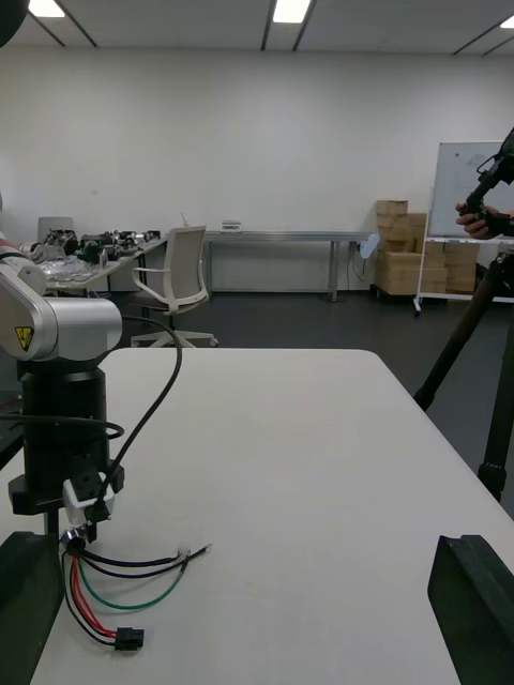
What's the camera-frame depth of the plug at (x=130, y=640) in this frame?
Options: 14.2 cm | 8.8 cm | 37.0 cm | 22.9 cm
37.0 cm

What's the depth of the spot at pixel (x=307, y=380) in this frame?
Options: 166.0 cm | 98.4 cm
98.4 cm

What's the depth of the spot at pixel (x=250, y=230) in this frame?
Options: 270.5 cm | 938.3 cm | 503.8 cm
503.8 cm

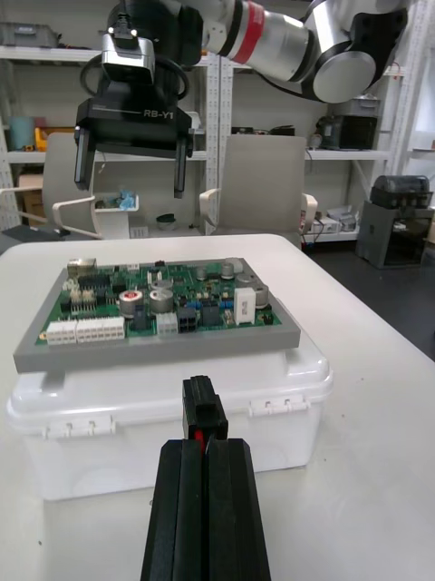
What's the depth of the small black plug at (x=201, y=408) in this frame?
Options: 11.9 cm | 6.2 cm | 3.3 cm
11.9 cm

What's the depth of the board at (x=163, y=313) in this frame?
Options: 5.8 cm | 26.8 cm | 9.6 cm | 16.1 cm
26.8 cm

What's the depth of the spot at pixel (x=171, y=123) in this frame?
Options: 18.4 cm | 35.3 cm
35.3 cm

